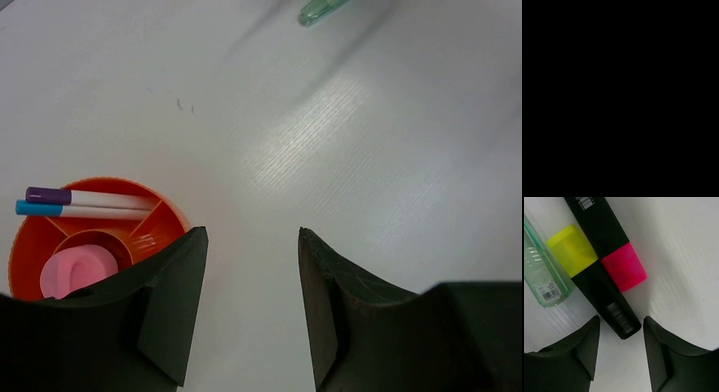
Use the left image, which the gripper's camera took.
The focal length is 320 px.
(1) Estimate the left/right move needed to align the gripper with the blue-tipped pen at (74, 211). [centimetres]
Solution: left: 15.4 cm
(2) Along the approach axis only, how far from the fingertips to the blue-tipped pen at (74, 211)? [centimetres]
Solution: around 8.3 cm
